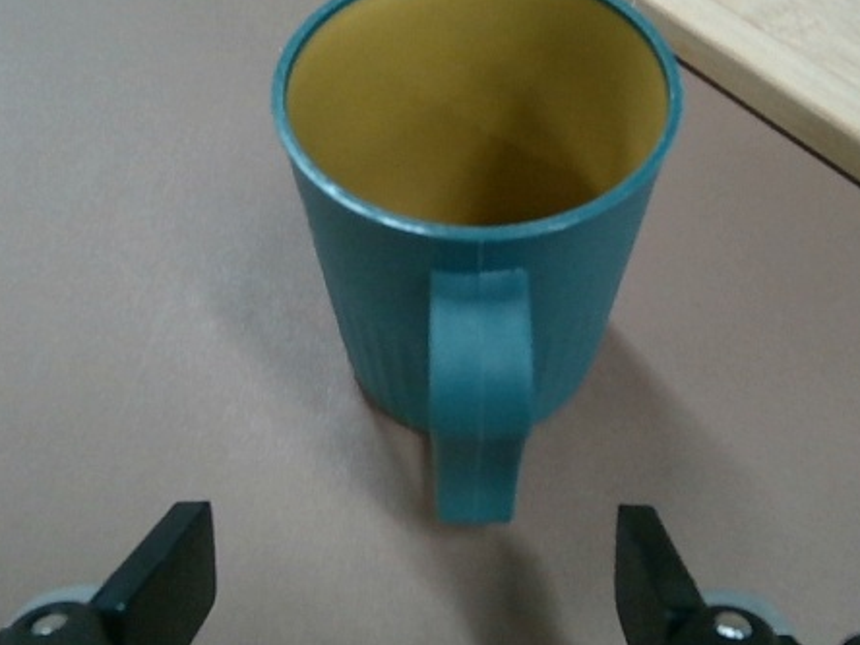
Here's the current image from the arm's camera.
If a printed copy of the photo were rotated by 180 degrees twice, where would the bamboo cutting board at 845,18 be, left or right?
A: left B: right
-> B
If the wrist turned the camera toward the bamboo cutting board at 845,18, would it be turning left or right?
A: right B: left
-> A
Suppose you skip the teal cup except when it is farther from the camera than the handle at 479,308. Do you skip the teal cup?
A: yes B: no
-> B
